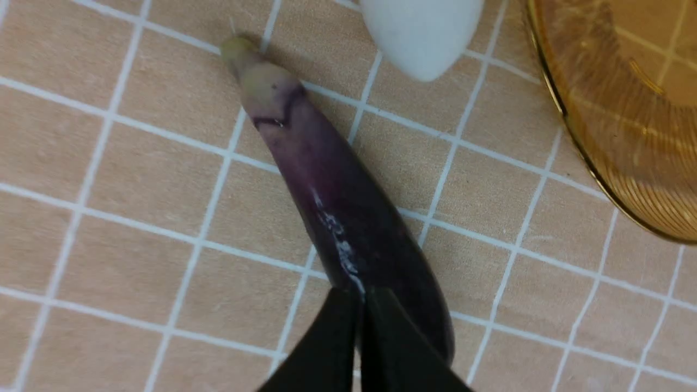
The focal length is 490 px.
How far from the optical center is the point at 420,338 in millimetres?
91

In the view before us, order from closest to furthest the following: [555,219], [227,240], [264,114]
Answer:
1. [264,114]
2. [227,240]
3. [555,219]

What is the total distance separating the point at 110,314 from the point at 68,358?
0.079 feet

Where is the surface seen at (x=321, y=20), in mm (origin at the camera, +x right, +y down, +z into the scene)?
(-13, -78, 211)

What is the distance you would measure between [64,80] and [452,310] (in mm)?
193

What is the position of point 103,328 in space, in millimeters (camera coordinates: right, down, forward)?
(-102, 52, 204)

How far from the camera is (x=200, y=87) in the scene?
203 millimetres

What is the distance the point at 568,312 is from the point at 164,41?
227mm

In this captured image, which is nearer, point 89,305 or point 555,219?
point 89,305

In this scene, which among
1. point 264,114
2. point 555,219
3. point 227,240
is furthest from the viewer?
point 555,219

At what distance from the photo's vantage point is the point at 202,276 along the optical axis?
0.690 ft

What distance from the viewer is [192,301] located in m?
0.21

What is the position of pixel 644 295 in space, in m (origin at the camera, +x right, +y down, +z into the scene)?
(0.154, 0.049, 0.259)

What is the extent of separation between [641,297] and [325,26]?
0.21 metres

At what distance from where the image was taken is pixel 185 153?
20.3cm

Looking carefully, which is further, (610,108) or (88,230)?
(610,108)

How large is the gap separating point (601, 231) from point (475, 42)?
0.12 metres

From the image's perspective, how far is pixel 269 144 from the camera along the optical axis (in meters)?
0.19

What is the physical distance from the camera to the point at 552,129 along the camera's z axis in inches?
9.34

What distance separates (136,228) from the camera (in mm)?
202

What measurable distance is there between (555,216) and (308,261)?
0.12 meters

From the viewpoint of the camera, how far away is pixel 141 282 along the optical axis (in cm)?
20.5

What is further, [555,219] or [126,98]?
[555,219]
